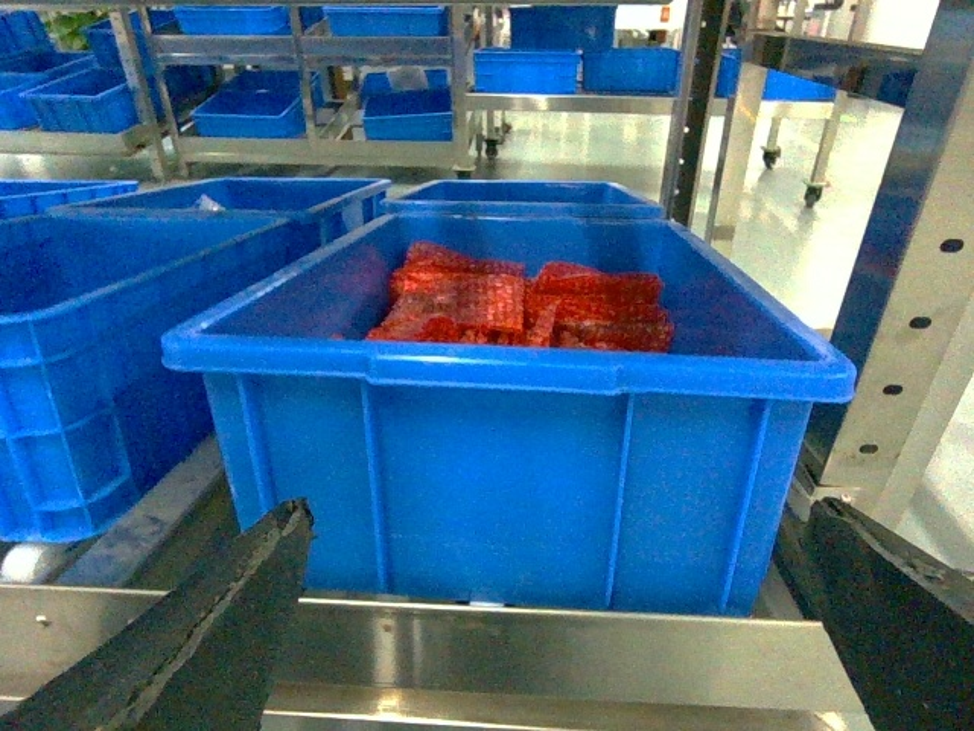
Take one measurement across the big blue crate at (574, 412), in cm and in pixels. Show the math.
Real span ≈ 30.7 cm
Endpoints: (209, 397), (805, 422)
Span in the image = sqrt((805 - 209)^2 + (422 - 397)^2) = 597 px
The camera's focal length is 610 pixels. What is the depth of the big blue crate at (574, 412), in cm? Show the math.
Distance = focal length * real span / span in the image = 610 * 30.7 / 597 = 31.4 cm
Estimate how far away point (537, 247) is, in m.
0.74
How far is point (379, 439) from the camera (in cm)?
32.5
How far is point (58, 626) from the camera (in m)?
0.36
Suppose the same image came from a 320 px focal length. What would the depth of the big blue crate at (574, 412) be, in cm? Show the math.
Distance = focal length * real span / span in the image = 320 * 30.7 / 597 = 16.5 cm
